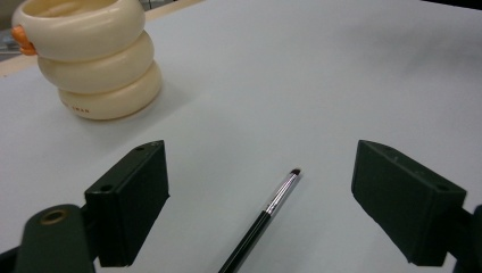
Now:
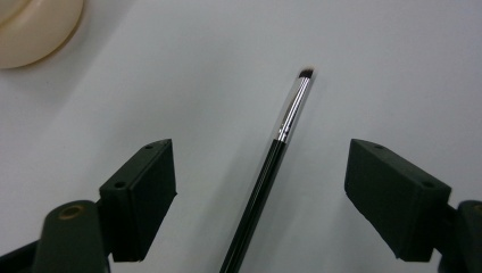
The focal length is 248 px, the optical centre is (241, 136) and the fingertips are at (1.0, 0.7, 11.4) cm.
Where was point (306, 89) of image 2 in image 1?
[293, 182]
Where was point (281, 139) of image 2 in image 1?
[268, 211]
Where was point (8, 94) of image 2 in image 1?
[78, 135]
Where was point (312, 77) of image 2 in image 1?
[299, 175]
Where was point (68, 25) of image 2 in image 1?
[142, 103]
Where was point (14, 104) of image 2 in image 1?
[78, 141]
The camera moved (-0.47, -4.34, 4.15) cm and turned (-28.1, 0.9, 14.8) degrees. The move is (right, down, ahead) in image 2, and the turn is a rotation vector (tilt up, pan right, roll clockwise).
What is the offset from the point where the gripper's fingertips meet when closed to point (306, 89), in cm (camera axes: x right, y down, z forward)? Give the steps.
Match in image 1: (293, 182)
Lens distortion: small
Corrected for the turn = (293, 182) rotated by (28.1, -0.9, -14.8) degrees = (285, 43)
Disparity in y = 43 - 89 = -46 px
Pixels from centre = 43 - 136 = -93 px
Depth = (focal length * move down - pixels from centre * move ahead) / disparity = (248 * (-4.34) - (-93) * 4.15) / (-46) = (-1076.32 - (-385.95)) / (-46) = -690.37 / (-46) = 15.0 cm
Right of the camera = (x - centre x) * depth / focal length = (306 - 241) * 15.0 / 248 = 3.9 cm
Down from the camera = (y - centre y) * depth / focal length = (89 - 136) * 15.0 / 248 = -2.8 cm
Offset = (right, down, depth) - fingertips = (3.9, -2.8, 15.0) - (1.0, 0.7, 11.4) = (2.9, -3.5, 3.6) cm
Between the fingers? no
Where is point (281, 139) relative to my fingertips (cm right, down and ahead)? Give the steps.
Match in image 1: (268, 211)
Lens distortion: small
Corrected for the turn = (268, 211) rotated by (28.1, -0.9, -14.8) degrees = (266, 79)
Disparity in y = 79 - 139 = -60 px
Pixels from centre = 79 - 136 = -57 px
Depth = (focal length * move down - pixels from centre * move ahead) / disparity = (248 * (-4.34) - (-57) * 4.15) / (-60) = (-1076.32 - (-236.55)) / (-60) = -839.77 / (-60) = 14.0 cm
Right of the camera = (x - centre x) * depth / focal length = (281 - 241) * 14.0 / 248 = 2.3 cm
Down from the camera = (y - centre y) * depth / focal length = (139 - 136) * 14.0 / 248 = 0.2 cm
Offset = (right, down, depth) - fingertips = (2.3, 0.2, 14.0) - (1.0, 0.7, 11.4) = (1.3, -0.5, 2.6) cm
Between the fingers? no
